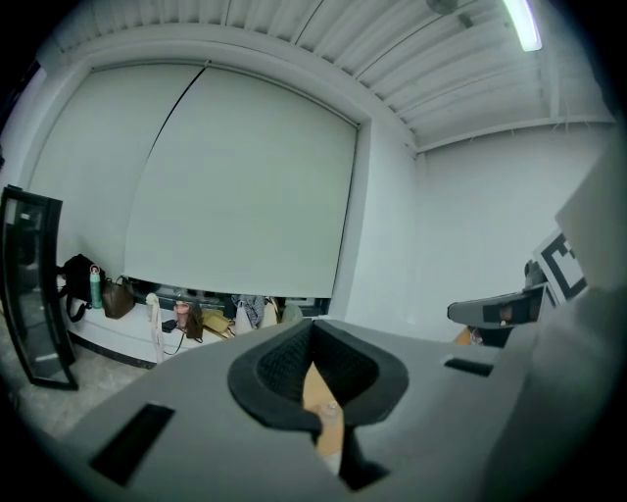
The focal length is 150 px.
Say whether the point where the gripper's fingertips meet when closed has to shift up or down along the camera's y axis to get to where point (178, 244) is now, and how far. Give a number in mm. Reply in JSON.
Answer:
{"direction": "up", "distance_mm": 74}

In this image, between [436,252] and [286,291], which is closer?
[286,291]

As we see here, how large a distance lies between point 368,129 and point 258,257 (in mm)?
1782

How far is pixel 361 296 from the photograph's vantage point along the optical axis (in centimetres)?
129.9

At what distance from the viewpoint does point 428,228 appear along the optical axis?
165.5cm

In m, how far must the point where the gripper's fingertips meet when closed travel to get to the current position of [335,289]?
1.363

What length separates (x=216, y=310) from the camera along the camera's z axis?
39.06 inches

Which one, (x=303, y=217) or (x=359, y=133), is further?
(x=359, y=133)

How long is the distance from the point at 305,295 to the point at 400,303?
1258mm

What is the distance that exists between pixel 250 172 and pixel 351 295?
1296 millimetres

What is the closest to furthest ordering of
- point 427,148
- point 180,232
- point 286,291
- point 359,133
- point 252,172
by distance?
point 180,232
point 252,172
point 286,291
point 359,133
point 427,148

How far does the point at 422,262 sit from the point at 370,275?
91.9 centimetres

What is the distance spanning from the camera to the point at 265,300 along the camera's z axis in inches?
40.56

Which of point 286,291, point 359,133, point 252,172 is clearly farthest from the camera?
point 359,133

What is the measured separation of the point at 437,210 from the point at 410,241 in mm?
569

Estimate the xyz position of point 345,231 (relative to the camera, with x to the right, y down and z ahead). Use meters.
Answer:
(0.320, -0.157, 1.440)

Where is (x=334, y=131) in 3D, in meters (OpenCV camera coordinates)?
(0.231, -1.244, 1.343)

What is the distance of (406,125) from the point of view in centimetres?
158.2

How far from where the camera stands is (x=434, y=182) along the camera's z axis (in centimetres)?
163.2

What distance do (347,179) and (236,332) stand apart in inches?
64.73

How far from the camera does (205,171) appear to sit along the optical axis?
0.835m

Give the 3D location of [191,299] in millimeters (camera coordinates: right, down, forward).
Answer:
(-1073, 459, 1055)

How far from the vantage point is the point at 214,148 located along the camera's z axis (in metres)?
0.843

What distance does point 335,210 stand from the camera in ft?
4.528

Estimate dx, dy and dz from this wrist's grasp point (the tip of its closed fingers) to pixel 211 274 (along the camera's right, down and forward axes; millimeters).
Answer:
(-713, 130, 792)

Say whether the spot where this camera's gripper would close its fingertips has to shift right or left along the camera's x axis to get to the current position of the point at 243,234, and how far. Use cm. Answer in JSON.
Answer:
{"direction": "left", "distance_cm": 50.5}

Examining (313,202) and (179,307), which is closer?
(179,307)
